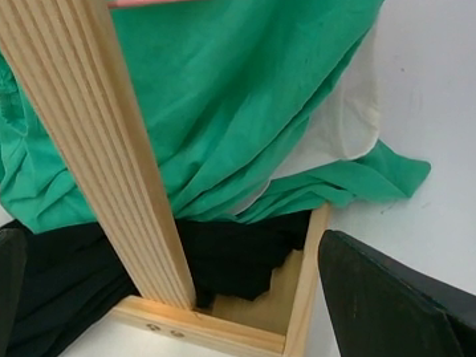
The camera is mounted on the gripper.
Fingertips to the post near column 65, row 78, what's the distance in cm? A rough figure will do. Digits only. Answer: 9
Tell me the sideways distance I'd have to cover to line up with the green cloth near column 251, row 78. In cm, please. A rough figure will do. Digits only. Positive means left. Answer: -5
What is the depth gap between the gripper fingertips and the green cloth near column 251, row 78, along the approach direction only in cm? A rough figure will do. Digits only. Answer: 17
